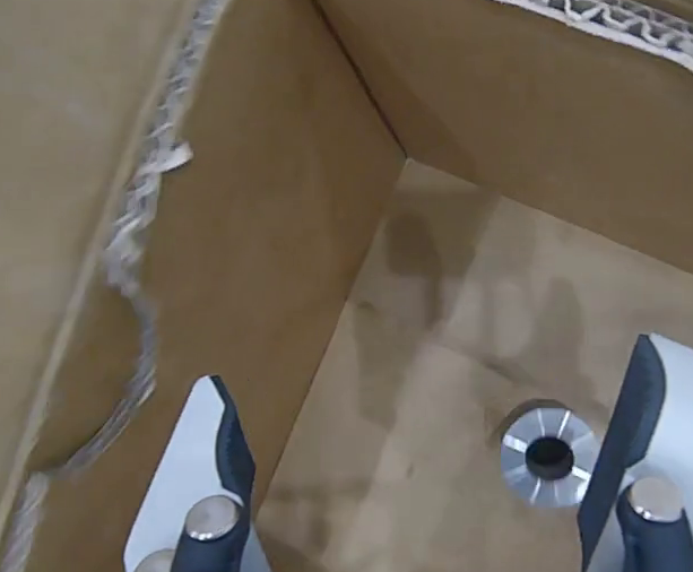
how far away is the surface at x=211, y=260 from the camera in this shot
16.9 centimeters
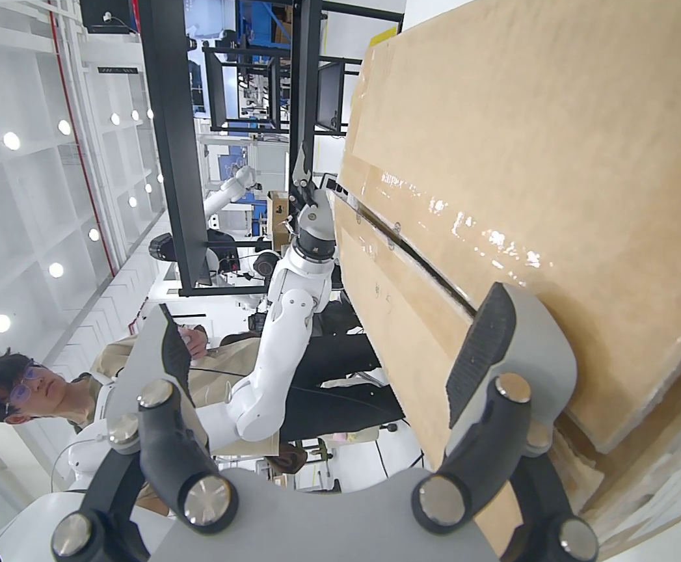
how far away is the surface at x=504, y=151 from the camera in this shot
11.0 centimeters
